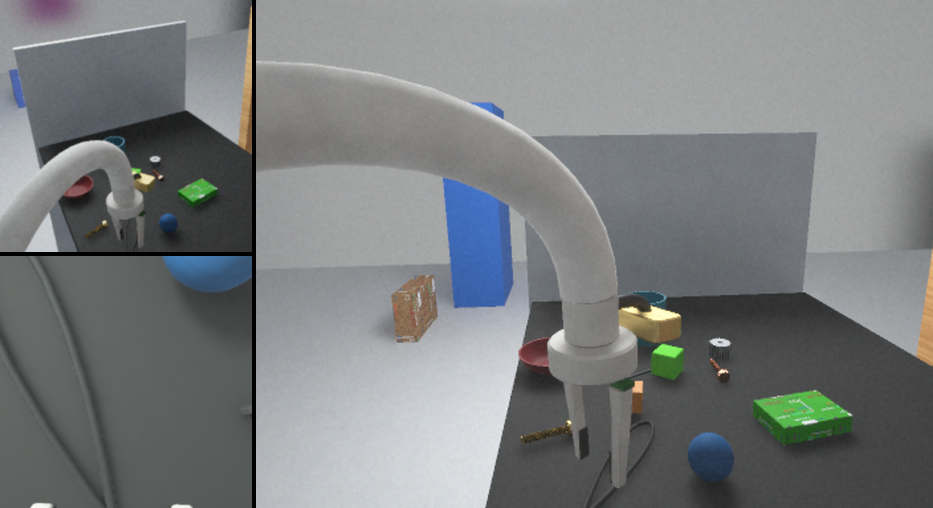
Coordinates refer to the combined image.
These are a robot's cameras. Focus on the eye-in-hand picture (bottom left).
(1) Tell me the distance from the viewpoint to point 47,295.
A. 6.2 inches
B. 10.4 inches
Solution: A.
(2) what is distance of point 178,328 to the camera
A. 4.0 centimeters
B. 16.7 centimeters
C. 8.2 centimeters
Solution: B.
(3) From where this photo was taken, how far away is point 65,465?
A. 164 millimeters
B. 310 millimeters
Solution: A.
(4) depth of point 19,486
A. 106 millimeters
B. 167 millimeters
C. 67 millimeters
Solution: B.
